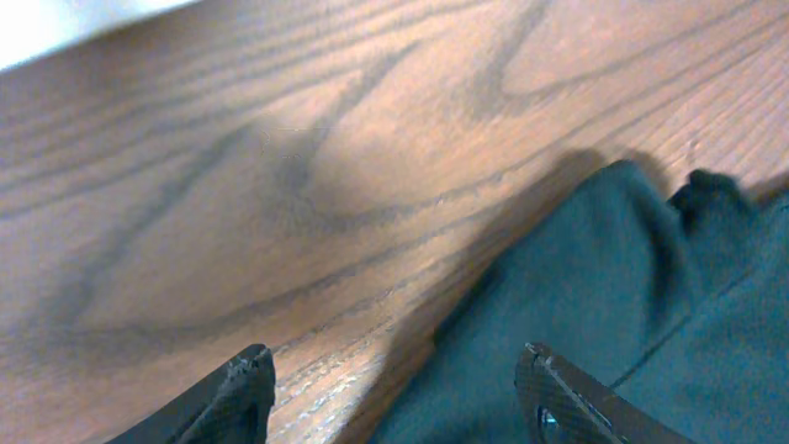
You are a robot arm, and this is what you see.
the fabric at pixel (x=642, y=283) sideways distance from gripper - Right: 10.6 cm.
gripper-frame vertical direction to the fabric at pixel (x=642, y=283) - Down.
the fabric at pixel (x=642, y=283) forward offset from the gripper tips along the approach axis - 7.2 cm.
